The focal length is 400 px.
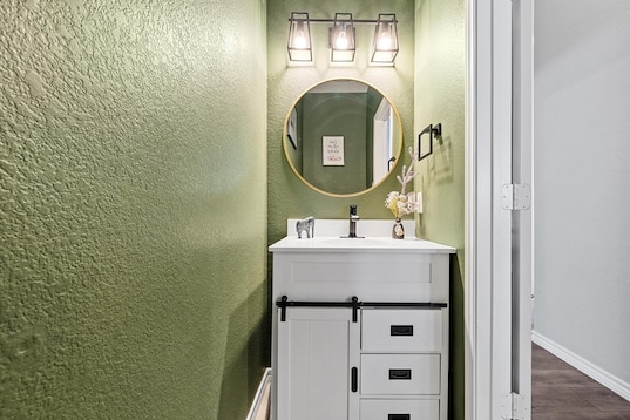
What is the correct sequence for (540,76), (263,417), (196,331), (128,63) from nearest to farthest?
1. (128,63)
2. (196,331)
3. (263,417)
4. (540,76)

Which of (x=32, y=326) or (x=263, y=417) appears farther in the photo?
(x=263, y=417)

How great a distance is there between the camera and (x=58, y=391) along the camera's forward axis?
0.51 metres

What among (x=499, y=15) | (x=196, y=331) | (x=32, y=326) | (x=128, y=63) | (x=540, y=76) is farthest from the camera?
(x=540, y=76)

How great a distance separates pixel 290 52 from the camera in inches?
96.2

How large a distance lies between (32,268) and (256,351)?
72.6 inches

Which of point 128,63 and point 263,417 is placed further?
point 263,417

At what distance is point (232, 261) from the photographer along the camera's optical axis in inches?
60.5

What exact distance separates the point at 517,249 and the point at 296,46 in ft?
5.66

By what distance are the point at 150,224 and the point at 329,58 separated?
6.60 feet

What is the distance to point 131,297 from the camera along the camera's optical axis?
0.71 m

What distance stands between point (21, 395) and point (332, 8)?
255 centimetres

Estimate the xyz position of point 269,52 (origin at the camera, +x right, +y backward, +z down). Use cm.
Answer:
(-29, -249, -99)

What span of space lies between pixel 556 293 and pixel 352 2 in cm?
242

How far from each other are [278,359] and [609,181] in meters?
2.09

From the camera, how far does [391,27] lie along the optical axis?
236 cm

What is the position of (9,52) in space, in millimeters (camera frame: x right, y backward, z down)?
(-315, -418, -163)

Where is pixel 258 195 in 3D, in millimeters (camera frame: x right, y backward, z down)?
(-307, -2177, -81)

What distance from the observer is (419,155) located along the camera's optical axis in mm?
2281

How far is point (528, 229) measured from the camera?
139 cm

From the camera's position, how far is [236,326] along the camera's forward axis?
165 centimetres

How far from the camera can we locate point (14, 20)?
0.42 metres

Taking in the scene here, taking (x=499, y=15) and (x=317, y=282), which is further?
(x=317, y=282)
